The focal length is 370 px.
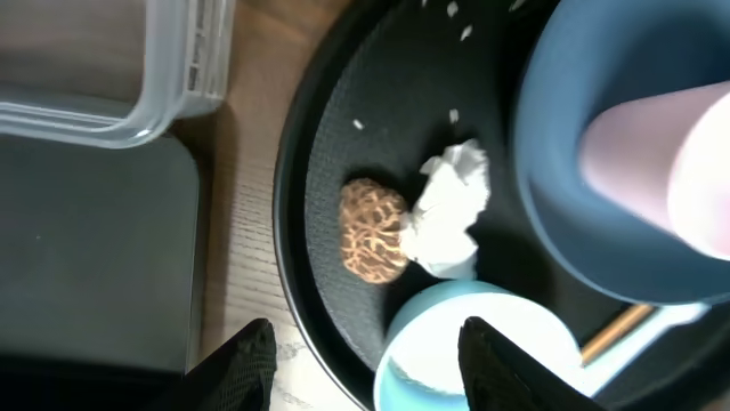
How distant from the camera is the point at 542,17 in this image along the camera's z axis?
0.208 metres

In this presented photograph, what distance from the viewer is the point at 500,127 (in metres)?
0.222

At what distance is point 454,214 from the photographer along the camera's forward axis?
0.195 metres

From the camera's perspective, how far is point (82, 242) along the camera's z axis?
22.5cm

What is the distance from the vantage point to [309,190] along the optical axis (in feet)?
0.733

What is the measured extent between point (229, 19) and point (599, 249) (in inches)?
9.78

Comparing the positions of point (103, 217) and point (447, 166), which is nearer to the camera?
point (447, 166)

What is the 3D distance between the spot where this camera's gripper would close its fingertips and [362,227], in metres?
0.114

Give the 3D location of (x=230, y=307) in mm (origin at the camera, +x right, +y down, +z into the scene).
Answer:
(-90, 67, 243)

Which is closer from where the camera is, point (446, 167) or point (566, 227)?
point (446, 167)

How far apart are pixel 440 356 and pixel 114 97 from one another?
25.6 cm

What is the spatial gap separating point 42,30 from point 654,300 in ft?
1.194

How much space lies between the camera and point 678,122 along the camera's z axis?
0.153 metres

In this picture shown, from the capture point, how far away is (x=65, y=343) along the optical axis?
0.241 m

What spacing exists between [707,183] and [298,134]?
0.185 meters

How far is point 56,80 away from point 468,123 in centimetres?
23.5

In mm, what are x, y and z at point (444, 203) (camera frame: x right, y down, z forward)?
(40, -1, 194)

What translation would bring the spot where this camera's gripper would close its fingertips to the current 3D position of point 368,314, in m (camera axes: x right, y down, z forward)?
(0.002, 0.038, 0.151)

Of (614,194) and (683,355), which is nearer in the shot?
(614,194)

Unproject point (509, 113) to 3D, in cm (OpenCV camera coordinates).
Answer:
(8.5, -5.5, 22.1)

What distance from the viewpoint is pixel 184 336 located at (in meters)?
0.245

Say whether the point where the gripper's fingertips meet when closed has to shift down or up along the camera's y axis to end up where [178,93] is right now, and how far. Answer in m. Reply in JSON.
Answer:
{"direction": "up", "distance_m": 0.072}

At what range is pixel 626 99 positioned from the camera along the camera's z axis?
221mm

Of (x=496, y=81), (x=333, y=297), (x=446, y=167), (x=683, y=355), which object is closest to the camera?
(x=446, y=167)

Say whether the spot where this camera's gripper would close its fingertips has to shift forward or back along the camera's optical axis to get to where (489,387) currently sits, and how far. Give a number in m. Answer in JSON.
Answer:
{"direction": "back", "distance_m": 0.020}

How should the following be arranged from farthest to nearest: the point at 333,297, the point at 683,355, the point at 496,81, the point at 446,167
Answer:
the point at 683,355 → the point at 333,297 → the point at 496,81 → the point at 446,167

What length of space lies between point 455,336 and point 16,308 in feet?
0.925
